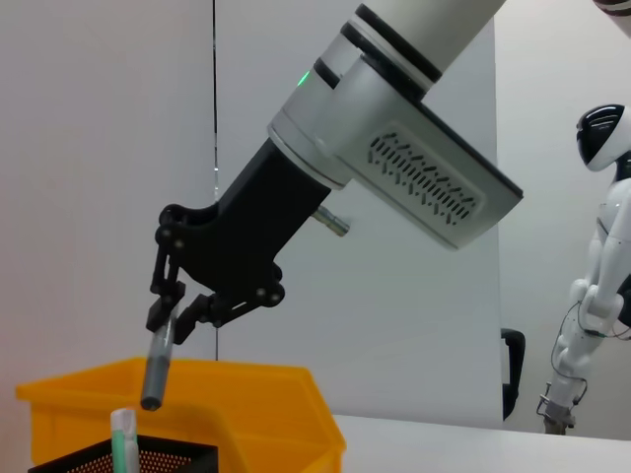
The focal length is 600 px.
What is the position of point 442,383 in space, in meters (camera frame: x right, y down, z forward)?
(0.176, 0.193, 0.799)

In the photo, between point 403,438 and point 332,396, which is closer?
point 403,438

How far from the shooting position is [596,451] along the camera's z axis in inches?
25.77

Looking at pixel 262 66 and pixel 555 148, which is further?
pixel 555 148

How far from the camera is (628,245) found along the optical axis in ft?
5.66

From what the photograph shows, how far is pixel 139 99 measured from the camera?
750mm

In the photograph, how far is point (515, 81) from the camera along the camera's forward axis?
2350mm

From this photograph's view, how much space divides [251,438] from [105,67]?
448 millimetres

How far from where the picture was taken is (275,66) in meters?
0.88

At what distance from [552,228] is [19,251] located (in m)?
2.11

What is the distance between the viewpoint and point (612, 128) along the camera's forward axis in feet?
6.35

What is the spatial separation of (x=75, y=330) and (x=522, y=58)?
2155 millimetres

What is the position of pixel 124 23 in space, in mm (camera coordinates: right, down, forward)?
(-221, -259, 728)

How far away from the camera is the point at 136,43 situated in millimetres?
747

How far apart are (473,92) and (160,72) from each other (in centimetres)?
41.1

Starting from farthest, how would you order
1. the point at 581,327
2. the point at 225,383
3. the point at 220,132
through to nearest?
the point at 581,327 → the point at 220,132 → the point at 225,383

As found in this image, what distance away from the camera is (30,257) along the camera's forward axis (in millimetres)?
597
